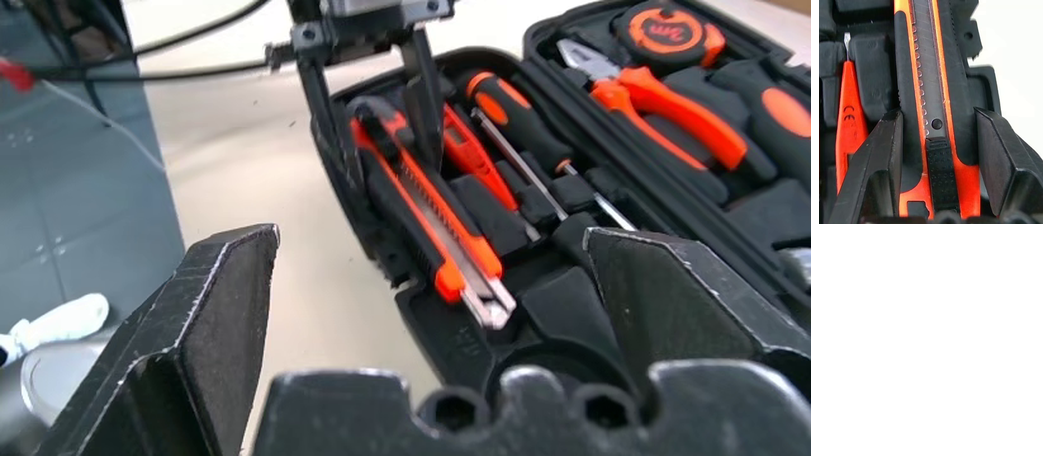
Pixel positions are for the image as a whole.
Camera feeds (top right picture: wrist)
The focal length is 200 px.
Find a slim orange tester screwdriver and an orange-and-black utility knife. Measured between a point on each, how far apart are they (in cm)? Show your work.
Slim orange tester screwdriver: pixel (851, 128), depth ≈ 10.0 cm
Orange-and-black utility knife: pixel (934, 83), depth ≈ 10.1 cm
Offset in the image plane ≈ 4.8 cm
Depth offset = 10.1 − 10.0 = 0.1 cm
Straight-line distance = √(offset in the image plane² + depth offset²) = √(4.8² + 0.1²) = 4.8 cm
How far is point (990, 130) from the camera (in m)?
0.081
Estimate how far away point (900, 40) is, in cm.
10.2
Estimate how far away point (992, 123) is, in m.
0.083
